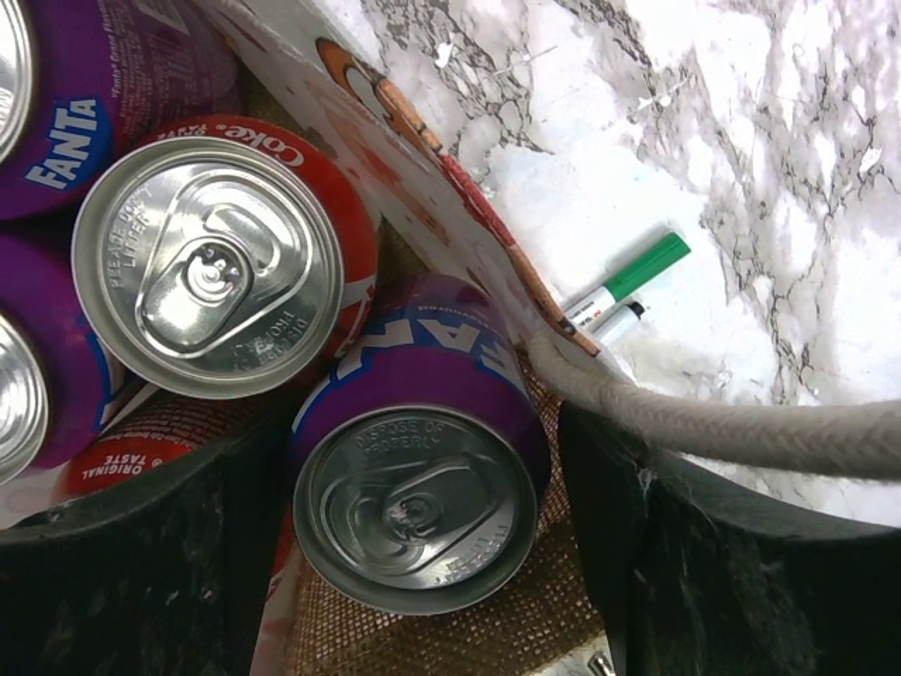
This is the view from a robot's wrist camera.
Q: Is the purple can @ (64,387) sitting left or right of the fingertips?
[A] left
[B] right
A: A
